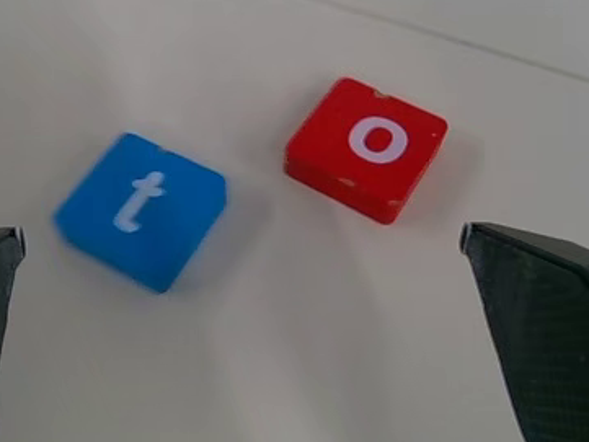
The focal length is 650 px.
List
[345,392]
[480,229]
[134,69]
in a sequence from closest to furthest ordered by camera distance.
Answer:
[480,229] < [345,392] < [134,69]

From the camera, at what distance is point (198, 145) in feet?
0.629

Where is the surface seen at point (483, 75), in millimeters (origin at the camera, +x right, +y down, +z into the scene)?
(59, -46, 208)

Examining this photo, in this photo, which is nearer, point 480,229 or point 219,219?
point 480,229

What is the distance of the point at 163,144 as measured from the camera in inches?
7.56

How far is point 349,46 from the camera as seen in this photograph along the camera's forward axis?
0.699 feet

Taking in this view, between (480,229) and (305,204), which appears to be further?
(305,204)

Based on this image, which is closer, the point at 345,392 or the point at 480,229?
the point at 480,229

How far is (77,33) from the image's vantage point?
0.218 meters

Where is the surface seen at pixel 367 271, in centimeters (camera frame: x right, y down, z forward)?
(1.9, 1.3, 17.2)

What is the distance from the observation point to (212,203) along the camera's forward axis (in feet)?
0.543

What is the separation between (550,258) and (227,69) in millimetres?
145

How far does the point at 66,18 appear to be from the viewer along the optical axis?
8.76 inches

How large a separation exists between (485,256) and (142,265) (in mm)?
85

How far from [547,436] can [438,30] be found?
0.160 meters

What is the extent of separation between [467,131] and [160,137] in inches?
3.61

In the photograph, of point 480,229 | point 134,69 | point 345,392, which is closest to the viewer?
point 480,229

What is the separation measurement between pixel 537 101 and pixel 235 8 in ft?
0.339

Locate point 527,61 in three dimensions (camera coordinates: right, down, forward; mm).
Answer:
(73, -51, 210)

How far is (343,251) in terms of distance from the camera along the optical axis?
0.176 meters

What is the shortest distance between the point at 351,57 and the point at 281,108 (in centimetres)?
3.1

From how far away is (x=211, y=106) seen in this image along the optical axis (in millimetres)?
199

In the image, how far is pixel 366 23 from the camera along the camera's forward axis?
0.219 m
